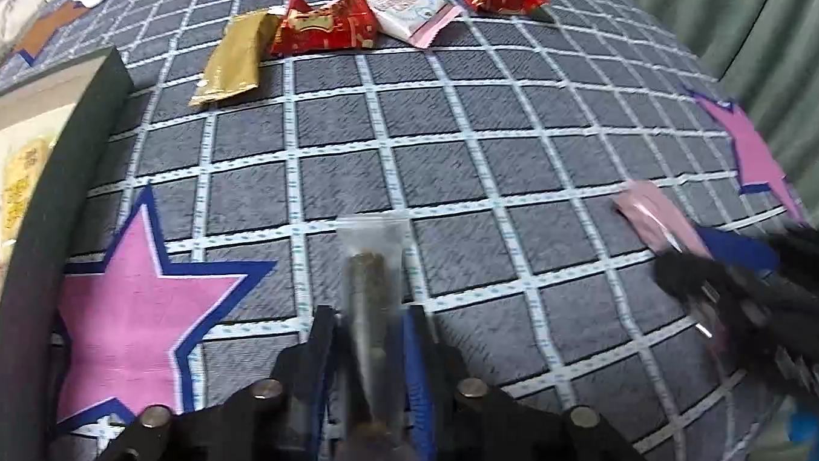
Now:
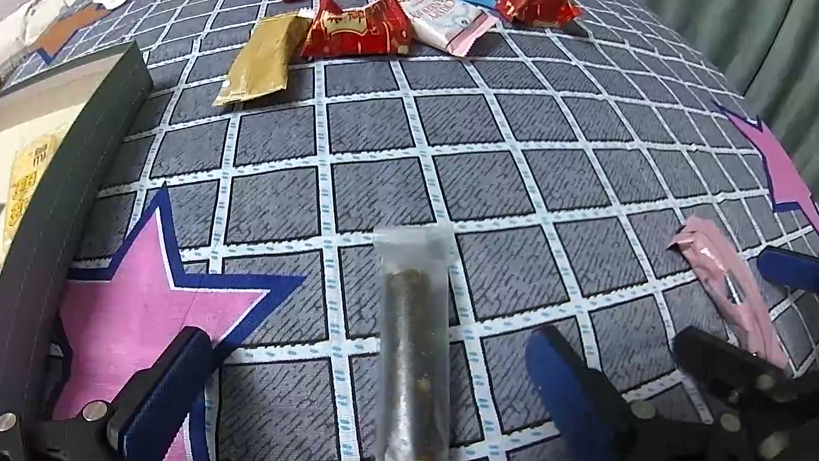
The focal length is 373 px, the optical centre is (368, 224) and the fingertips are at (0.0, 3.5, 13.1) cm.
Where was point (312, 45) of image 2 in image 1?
[282, 42]
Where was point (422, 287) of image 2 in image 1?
[377, 268]
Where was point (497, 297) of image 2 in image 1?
[449, 275]
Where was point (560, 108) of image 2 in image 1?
[517, 97]
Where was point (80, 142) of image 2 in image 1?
[69, 146]
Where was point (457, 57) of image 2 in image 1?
[420, 49]
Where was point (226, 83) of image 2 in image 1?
[201, 82]
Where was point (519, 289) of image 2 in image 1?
[469, 268]
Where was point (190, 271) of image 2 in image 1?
[175, 261]
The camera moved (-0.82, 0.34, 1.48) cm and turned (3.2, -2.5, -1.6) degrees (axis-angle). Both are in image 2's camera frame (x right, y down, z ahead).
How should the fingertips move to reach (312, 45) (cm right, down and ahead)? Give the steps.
Same point in image 1: (282, 42)
Lens distortion: too large to triangulate
Depth by eye ~ 19.0 cm
Right of the camera ~ -3.1 cm
Down from the camera ~ -10.0 cm
Offset = (right, down, depth) - fingertips = (-3.1, -10.0, 19.0) - (0.0, 3.5, 13.1) = (-3.1, -13.5, 5.9) cm
If I closed now, would that point be between the fingertips? no
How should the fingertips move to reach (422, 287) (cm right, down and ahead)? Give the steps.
Same point in image 1: (377, 268)
Lens distortion: small
Corrected for the turn = (377, 268) rotated by (-3.2, 2.5, 1.6) degrees = (392, 290)
Parallax in x = 392 - 422 = -30 px
Pixels from centre = 392 - 368 = 24 px
Depth = (focal length * move right - pixels from centre * move ahead) / parallax = (373 * (-0.82) - 24 * 1.48) / (-30) = (-305.86 - 35.52) / (-30) = -341.38 / (-30) = 11.4 cm
Right of the camera = (x - centre x) * depth / focal length = (422 - 368) * 11.4 / 373 = 1.7 cm
Down from the camera = (y - centre y) * depth / focal length = (287 - 224) * 11.4 / 373 = 1.9 cm
Offset = (right, down, depth) - fingertips = (1.7, 1.9, 11.4) - (0.0, 3.5, 13.1) = (1.7, -1.6, -1.7) cm
If I closed now, would that point be between the fingertips? no
